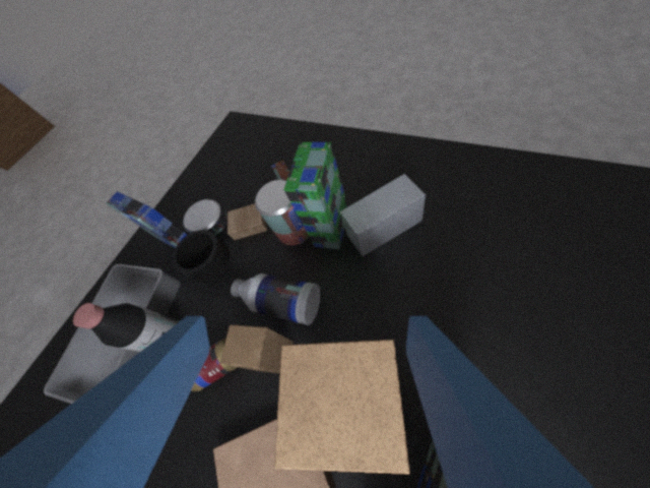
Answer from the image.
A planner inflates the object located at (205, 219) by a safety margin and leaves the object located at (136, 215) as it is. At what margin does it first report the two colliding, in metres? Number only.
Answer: 0.008
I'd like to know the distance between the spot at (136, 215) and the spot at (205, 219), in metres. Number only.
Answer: 0.128
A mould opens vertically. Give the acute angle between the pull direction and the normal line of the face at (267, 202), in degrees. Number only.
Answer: 0
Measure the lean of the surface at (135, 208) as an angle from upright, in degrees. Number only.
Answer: 90
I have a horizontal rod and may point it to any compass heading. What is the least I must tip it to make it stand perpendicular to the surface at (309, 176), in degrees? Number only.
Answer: 90
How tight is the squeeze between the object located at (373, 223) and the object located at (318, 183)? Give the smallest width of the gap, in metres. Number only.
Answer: 0.008
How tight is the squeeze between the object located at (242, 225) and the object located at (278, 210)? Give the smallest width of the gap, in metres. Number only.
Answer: 0.023
